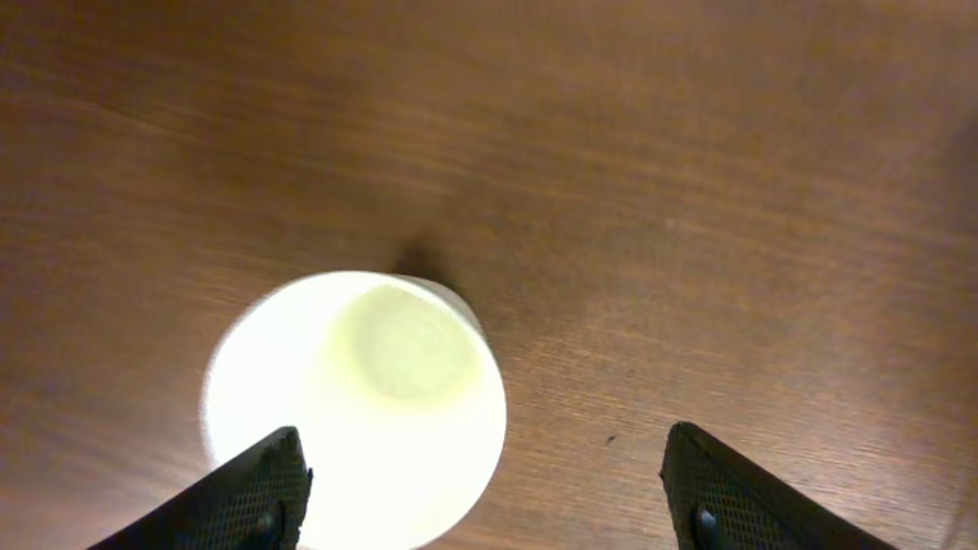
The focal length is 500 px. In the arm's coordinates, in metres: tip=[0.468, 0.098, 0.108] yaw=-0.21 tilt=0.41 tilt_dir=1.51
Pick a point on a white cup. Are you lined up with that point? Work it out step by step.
White cup: pixel (355, 361)
Spot straight below the gripper: (506, 342)
Error right in the picture: about -0.062 m
Error up in the picture: about -0.007 m
Picture right, in the arm's axes = (cos(yaw), sin(yaw)) = (cos(-0.21), sin(-0.21)) = (0.978, -0.208)
Picture up, in the arm's axes = (-sin(yaw), cos(yaw)) = (0.208, 0.978)
Move = error right * picture right + error up * picture up = -0.062 * (0.978, -0.208) + (-0.007) * (0.208, 0.978) = (-0.062, 0.006) m
New position = tip + move = (0.468, 0.098) + (-0.062, 0.006) = (0.406, 0.104) m
Distance to move = sqrt((-0.062)^2 + 0.006^2) = 0.062 m
Lined up (within 0.02 m)? 0.062 >= 0.02, so no
